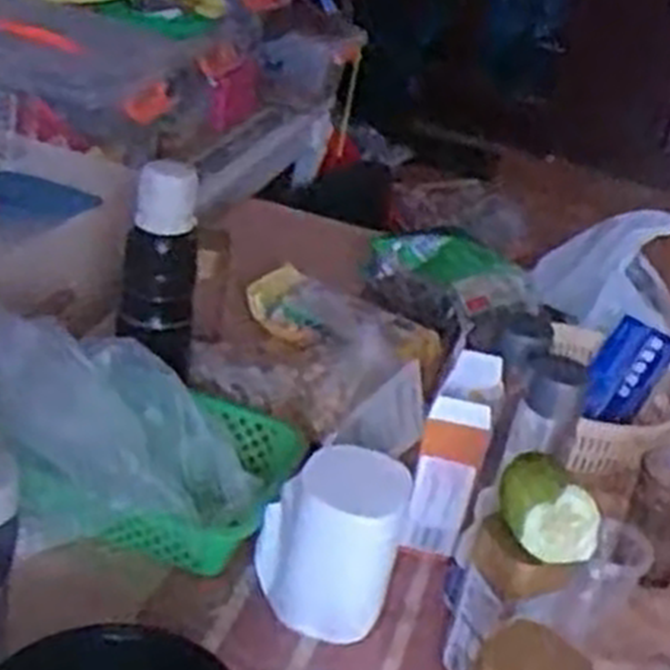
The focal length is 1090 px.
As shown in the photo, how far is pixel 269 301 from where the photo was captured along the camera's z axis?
49.12 inches

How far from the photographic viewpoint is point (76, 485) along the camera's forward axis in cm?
85.5

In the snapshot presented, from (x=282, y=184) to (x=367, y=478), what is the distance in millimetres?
1458

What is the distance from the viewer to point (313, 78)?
2002 millimetres

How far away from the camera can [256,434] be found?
997 mm

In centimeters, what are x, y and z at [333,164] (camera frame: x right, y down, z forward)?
(-0.2, -34.8, 221.1)

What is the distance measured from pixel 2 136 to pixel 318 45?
766mm

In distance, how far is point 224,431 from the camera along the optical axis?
1000 mm

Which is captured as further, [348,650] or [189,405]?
[189,405]

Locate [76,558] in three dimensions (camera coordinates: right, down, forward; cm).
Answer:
(-20.4, 17.7, 88.8)

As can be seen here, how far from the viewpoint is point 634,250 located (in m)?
1.28

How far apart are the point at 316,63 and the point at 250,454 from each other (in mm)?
1169

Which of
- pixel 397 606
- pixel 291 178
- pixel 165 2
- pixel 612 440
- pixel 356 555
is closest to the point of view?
pixel 356 555

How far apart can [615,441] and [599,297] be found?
0.763 feet

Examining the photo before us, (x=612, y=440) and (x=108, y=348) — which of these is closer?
(x=108, y=348)

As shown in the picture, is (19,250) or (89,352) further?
(19,250)

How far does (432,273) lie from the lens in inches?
52.82

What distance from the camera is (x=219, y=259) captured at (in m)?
1.13

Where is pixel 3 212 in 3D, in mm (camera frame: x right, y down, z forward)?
(-338, -126, 1135)

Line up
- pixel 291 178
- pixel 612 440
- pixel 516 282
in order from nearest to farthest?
pixel 612 440, pixel 516 282, pixel 291 178

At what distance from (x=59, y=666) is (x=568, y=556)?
1.143ft

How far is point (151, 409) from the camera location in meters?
0.98

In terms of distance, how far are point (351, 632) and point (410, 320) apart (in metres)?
0.49
